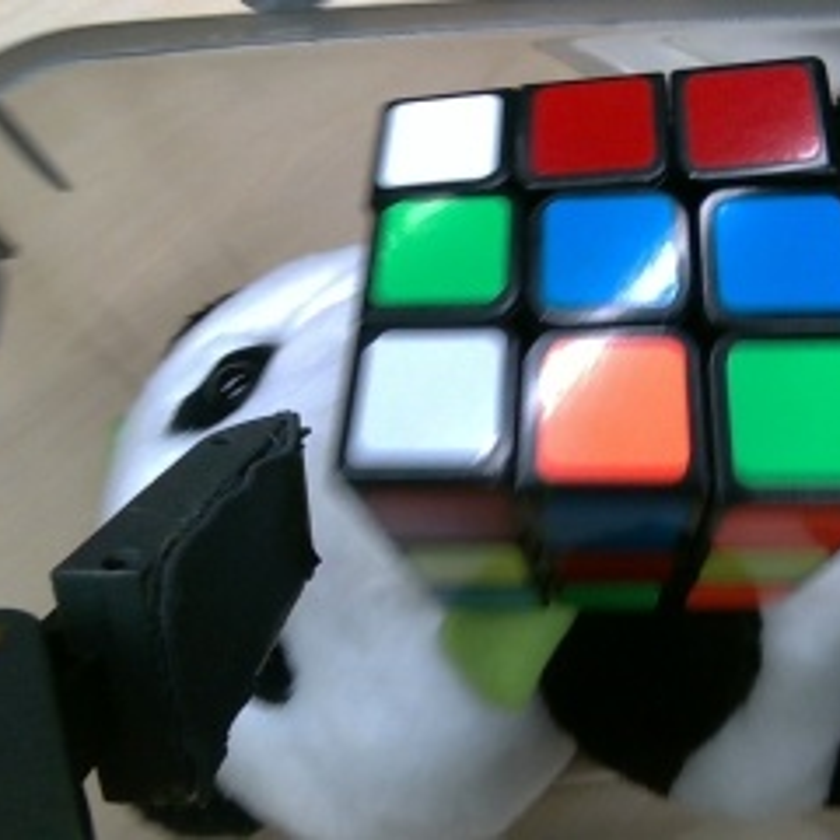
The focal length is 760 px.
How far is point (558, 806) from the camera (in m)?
0.212
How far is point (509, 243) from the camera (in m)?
0.099
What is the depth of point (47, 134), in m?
0.176
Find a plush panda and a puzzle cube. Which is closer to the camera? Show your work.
Plush panda: pixel (390, 736), depth: about 13.9 cm
Puzzle cube: pixel (610, 292), depth: about 9.5 cm
Compare the depths: 9.5 < 13.9
Closer: puzzle cube
